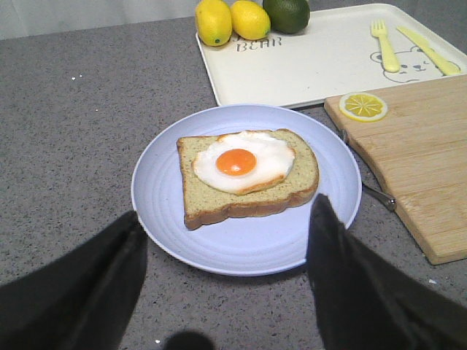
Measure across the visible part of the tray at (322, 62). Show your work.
Real size ~ 37.9 cm
Edge pixels: (209, 79), (435, 33)
Size in the image = sqrt((435 - 209)**2 + (79 - 33)**2) = 231 px
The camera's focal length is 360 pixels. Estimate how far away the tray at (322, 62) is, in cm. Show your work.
Depth = focal length * real size / size in the image = 360 * 37.9 / 231 = 59.1 cm
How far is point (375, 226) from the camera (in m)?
0.344
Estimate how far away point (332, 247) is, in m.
0.097
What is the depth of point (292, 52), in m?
0.589
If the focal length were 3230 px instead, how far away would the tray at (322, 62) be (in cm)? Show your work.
Depth = focal length * real size / size in the image = 3230 * 37.9 / 231 = 529.9 cm
